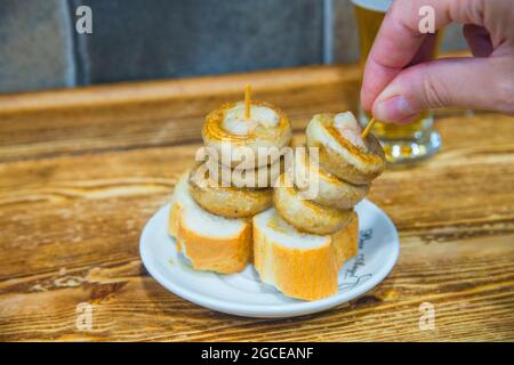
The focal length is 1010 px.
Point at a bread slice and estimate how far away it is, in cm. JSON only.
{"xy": [300, 256], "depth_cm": 58.1}
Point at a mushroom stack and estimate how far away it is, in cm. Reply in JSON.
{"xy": [329, 175], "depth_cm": 57.3}
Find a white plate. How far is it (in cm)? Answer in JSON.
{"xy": [249, 282], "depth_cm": 60.7}
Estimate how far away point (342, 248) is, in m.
0.607
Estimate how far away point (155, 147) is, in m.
0.791
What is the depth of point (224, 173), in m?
0.597
